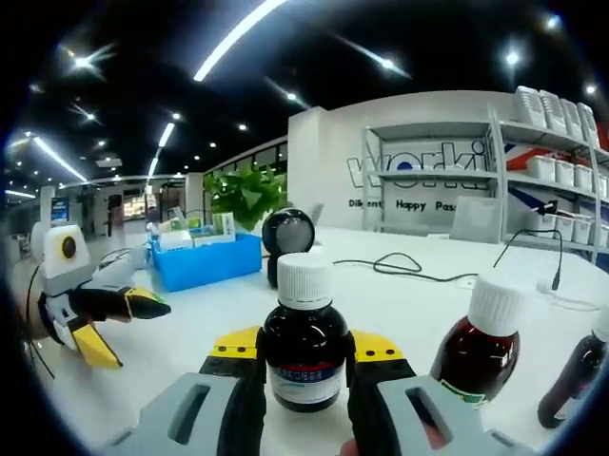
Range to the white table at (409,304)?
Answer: By my estimate, the white table at (409,304) is 26.4 cm from the camera.
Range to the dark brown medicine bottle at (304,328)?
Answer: By my estimate, the dark brown medicine bottle at (304,328) is 8.3 cm from the camera.
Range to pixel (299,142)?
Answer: By my estimate, pixel (299,142) is 317.4 cm from the camera.
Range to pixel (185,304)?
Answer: By my estimate, pixel (185,304) is 25.7 cm from the camera.
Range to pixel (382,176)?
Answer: By my estimate, pixel (382,176) is 211.9 cm from the camera.
